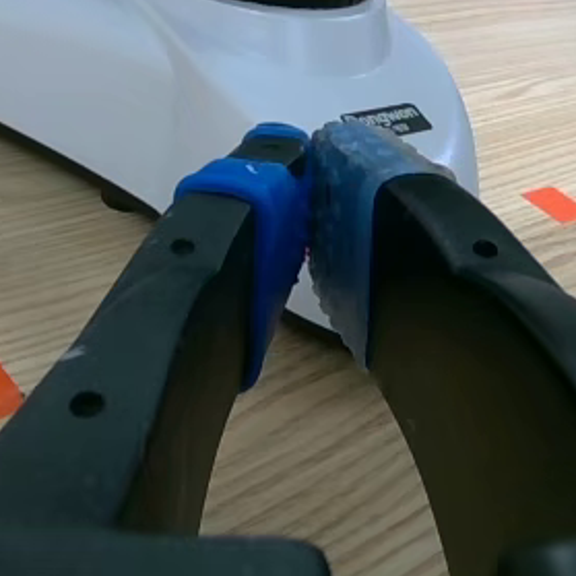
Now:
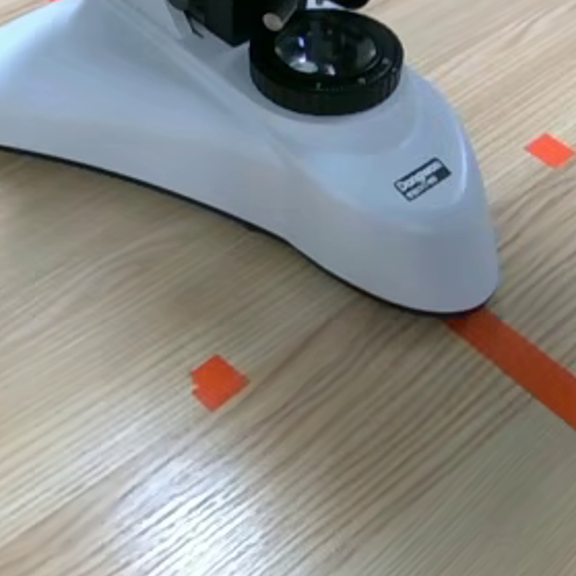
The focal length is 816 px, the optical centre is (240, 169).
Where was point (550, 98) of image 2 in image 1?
[556, 153]
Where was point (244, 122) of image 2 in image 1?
[127, 4]
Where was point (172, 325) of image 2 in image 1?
out of view
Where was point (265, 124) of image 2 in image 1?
[157, 6]
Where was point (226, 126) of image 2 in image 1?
[98, 8]
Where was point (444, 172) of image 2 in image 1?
[422, 124]
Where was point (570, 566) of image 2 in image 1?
out of view
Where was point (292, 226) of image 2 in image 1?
[167, 178]
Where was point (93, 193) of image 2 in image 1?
out of view
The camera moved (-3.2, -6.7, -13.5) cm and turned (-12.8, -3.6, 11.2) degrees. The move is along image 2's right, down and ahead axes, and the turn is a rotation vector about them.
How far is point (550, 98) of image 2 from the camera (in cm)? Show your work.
Same point in image 1: (556, 153)
Lens distortion: small
Corrected for the turn = (556, 153) rotated by (12.8, 3.6, -11.2) degrees = (602, -107)
Shift in y = -107 - 98 = -205 px
Pixels from centre = -107 - 169 = -276 px
Depth = (focal length * move down - pixels from centre * move ahead) / shift = (816 * (-6.7) - (-276) * (-13.5)) / (-205) = (-5467.2 - 3726) / (-205) = -9193.2 / (-205) = 44.8 cm
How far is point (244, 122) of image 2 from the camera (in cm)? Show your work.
Same point in image 1: (127, 4)
Lens distortion: small
Corrected for the turn = (127, 4) rotated by (12.8, 3.6, -11.2) degrees = (122, -172)
Shift in y = -172 - 122 = -294 px
Pixels from centre = -172 - 169 = -341 px
Depth = (focal length * move down - pixels from centre * move ahead) / shift = (816 * (-6.7) - (-341) * (-13.5)) / (-294) = (-5467.2 - 4603.5) / (-294) = -10070.7 / (-294) = 34.3 cm
